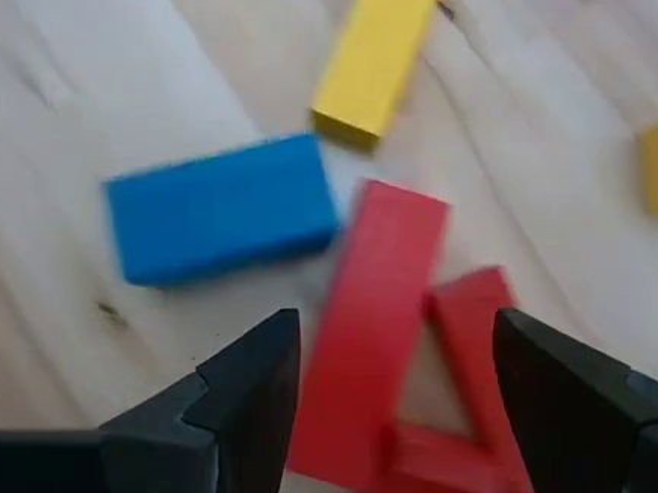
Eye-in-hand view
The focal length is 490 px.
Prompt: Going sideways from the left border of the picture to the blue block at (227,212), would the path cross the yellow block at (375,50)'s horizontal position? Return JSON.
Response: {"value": "no"}

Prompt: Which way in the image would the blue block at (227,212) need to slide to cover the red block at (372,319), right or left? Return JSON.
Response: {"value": "right"}

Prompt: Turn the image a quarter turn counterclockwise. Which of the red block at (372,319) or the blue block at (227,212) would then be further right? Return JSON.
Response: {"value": "the red block"}

